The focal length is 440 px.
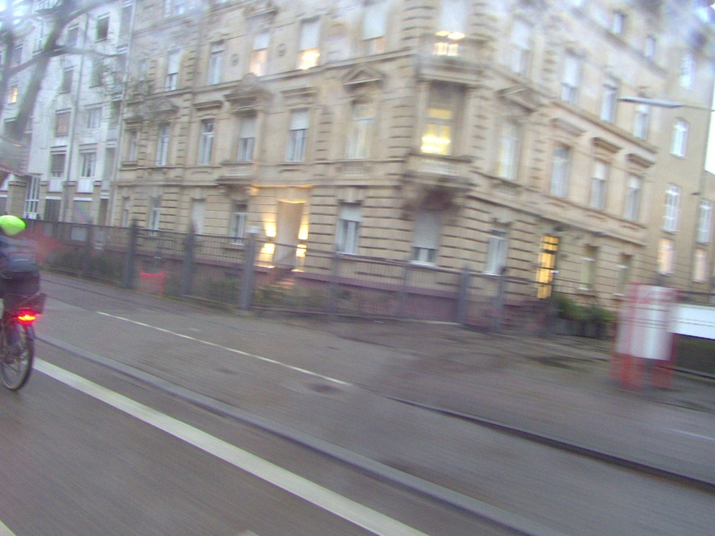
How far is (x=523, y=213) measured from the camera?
17.5m

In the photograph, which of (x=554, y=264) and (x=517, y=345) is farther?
(x=554, y=264)

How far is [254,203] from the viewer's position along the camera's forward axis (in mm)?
20076

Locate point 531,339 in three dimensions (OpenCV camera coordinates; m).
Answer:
(5.64, 2.22, 14.18)

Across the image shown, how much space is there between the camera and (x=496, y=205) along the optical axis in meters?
16.8

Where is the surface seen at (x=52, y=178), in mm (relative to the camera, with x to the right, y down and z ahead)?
(-20948, -5881, 30644)

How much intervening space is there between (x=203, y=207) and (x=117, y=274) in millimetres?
7698

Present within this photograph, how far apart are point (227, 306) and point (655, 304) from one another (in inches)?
381

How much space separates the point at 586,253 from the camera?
20466 mm

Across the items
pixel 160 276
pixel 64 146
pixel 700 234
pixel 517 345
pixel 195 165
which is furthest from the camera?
pixel 64 146

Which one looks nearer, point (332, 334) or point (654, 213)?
point (332, 334)

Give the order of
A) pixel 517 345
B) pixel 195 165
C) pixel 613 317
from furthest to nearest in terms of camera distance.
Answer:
pixel 195 165, pixel 613 317, pixel 517 345

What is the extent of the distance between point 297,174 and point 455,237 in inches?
286

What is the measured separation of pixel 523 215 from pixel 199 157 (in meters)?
15.8

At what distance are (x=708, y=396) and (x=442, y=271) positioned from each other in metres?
9.05

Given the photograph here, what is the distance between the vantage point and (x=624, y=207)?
2135 cm

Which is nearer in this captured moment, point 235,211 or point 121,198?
point 235,211

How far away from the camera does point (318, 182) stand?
17780 millimetres

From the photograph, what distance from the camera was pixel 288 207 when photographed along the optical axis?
2000 cm

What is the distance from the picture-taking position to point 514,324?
14.4m

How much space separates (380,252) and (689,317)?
934cm

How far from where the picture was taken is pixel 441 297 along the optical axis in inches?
624

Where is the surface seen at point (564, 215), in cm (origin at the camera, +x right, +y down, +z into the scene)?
(895, -216, 1906)
